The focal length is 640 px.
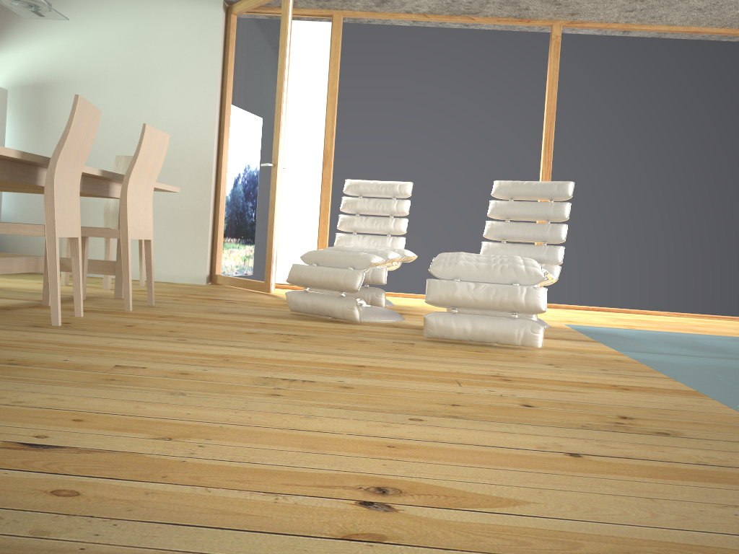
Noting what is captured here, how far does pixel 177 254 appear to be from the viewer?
5.53 metres

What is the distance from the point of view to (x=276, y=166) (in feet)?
16.2

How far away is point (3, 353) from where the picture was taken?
217cm

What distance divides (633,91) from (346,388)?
4.54 metres

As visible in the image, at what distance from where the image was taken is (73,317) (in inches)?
122

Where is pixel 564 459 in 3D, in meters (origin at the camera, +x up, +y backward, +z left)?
(-0.45, -1.43, -0.44)

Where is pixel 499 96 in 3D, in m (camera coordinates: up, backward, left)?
(1.39, -5.50, -1.11)

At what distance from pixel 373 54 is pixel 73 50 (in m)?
2.60

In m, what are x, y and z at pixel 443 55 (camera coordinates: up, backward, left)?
(1.74, -5.52, -0.64)

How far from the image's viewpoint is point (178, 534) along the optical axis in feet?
3.14

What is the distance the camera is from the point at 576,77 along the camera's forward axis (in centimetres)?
546

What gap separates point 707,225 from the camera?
214 inches

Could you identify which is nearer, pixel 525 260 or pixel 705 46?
pixel 525 260

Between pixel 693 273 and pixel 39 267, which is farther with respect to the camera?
pixel 693 273

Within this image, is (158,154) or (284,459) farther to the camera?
(158,154)

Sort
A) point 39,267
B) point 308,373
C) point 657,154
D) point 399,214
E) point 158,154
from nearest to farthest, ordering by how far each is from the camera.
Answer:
point 308,373 → point 158,154 → point 39,267 → point 399,214 → point 657,154

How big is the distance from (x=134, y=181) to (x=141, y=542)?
2884 mm

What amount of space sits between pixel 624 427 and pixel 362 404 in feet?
2.35

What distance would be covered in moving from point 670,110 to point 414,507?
5245mm

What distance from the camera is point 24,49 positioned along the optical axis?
18.3 feet

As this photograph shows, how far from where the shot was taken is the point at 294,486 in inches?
46.1

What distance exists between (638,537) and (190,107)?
5.17 metres

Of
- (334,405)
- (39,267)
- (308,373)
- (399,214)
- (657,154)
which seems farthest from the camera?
(657,154)
